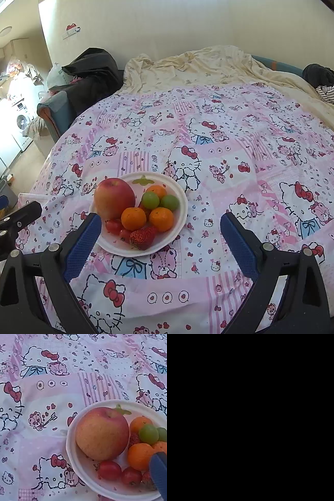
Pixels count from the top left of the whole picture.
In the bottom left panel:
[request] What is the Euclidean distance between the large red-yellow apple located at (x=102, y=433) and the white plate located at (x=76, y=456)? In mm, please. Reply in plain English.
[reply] The estimated distance from the white plate located at (x=76, y=456) to the large red-yellow apple located at (x=102, y=433) is 56 millimetres.
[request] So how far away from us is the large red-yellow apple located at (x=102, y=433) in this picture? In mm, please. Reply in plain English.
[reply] The distance from the camera to the large red-yellow apple located at (x=102, y=433) is 247 millimetres.
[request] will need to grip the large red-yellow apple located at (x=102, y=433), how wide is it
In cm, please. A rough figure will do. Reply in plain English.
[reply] The width of the large red-yellow apple located at (x=102, y=433) is 8 centimetres.
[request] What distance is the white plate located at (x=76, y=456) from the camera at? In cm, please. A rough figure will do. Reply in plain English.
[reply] From the lens, the white plate located at (x=76, y=456) is about 27 centimetres away.
